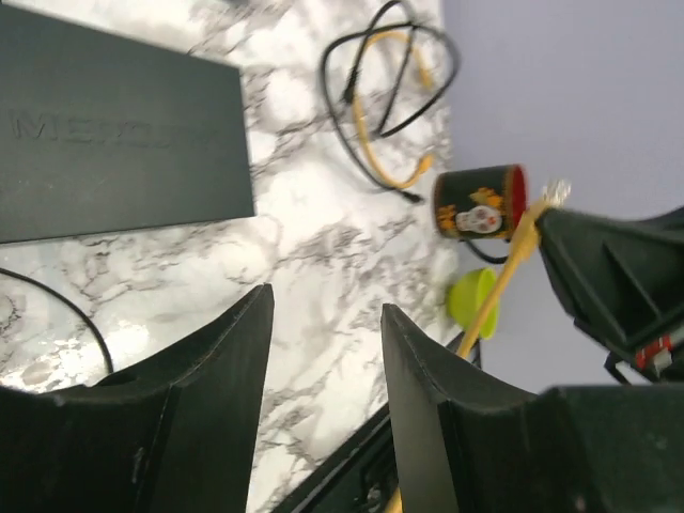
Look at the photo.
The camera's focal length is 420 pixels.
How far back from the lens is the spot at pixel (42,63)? Roughly 18.2 centimetres from the viewpoint.
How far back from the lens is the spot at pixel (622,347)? Roughly 21.9 centimetres from the viewpoint.
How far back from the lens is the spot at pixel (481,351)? Roughly 77.5 centimetres from the viewpoint.
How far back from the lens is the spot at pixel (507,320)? Roughly 72.9 centimetres from the viewpoint.
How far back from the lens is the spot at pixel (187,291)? Roughly 27.3 centimetres from the viewpoint.
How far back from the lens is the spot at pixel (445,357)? Roughly 9.3 centimetres from the viewpoint.
